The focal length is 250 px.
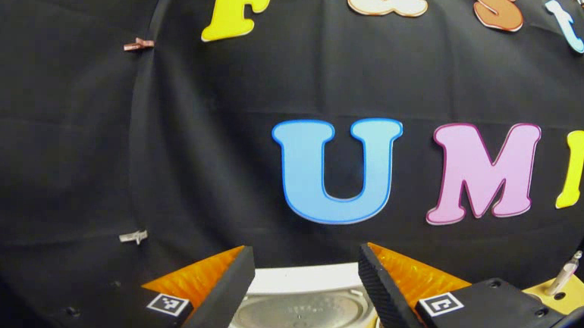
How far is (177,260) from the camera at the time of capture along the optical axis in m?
0.717

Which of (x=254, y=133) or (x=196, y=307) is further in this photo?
(x=254, y=133)

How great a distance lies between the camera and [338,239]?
61.6 centimetres

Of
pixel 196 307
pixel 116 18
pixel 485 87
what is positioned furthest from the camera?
pixel 116 18

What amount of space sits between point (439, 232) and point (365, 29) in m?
0.657

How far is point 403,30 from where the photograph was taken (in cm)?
49.6

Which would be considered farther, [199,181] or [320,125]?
[199,181]

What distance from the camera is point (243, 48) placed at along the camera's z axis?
2.050 ft

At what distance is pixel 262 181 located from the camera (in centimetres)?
65.9

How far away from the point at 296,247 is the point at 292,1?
0.823 m

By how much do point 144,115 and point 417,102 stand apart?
2.684ft

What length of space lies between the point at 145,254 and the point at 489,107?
117.8cm

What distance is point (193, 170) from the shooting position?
0.685 m

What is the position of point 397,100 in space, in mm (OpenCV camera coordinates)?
(262, -174, 539)

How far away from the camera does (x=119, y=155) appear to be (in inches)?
25.14

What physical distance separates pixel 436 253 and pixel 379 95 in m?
0.520

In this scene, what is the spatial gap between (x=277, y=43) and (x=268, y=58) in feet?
0.189

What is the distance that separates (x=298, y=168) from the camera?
2.080ft

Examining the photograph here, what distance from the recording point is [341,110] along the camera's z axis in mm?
585

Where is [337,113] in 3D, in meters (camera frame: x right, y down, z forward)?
(0.115, -0.144, 0.589)

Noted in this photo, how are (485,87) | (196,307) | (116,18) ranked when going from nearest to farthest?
1. (196,307)
2. (485,87)
3. (116,18)

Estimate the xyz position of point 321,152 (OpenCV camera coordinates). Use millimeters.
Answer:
(76, -32, 614)
